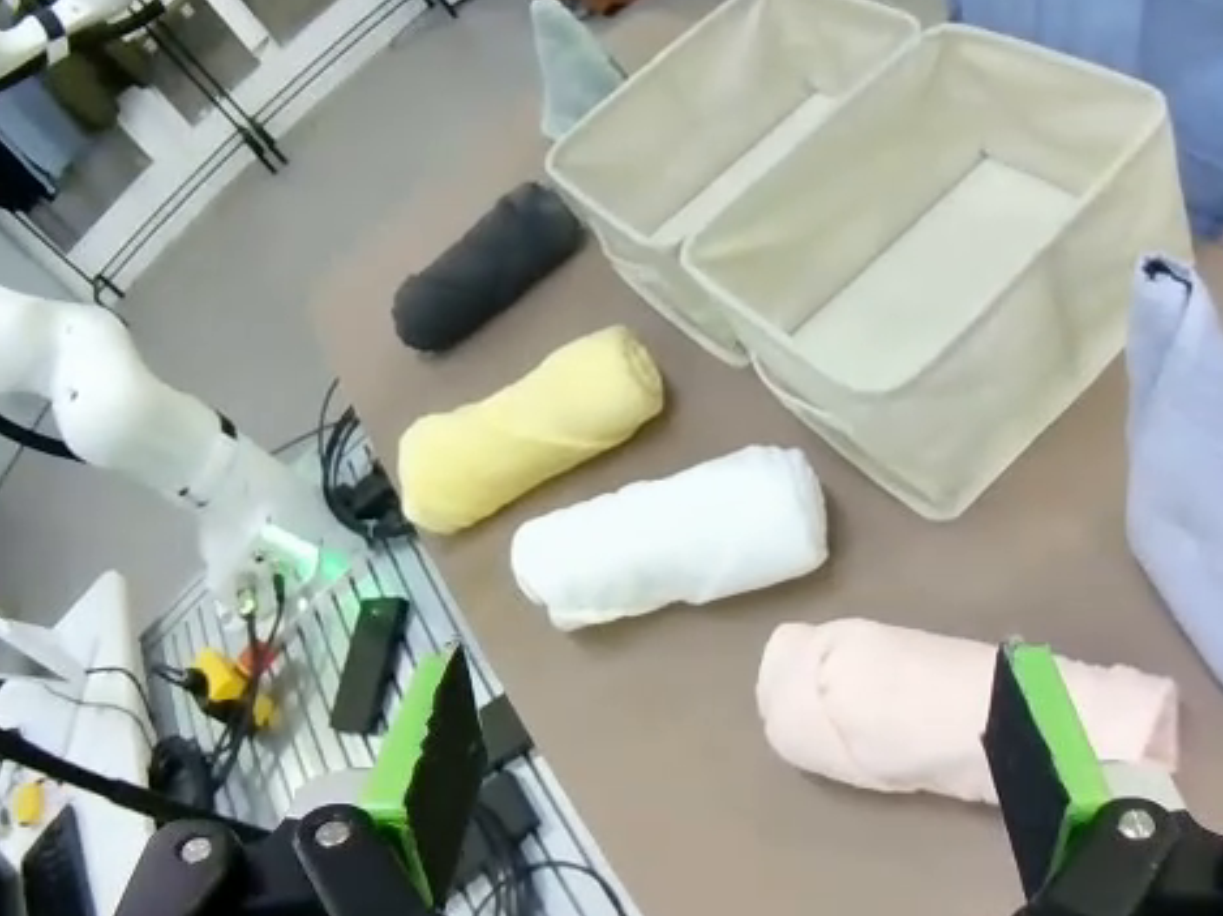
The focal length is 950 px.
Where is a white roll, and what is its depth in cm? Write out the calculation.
Location: (707, 533)
Edge pixels: (522, 590), (823, 496)
Span in pixels = sqrt((823 - 522)^2 + (590 - 496)^2) = 315 px
Real span ≈ 20.9 cm
Distance = focal length * real span / span in pixels = 950 * 20.9 / 315 = 63.0 cm
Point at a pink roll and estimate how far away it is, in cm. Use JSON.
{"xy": [877, 705], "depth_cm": 46.8}
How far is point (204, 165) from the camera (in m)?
3.871
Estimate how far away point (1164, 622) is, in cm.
49.7
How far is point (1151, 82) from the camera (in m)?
0.678
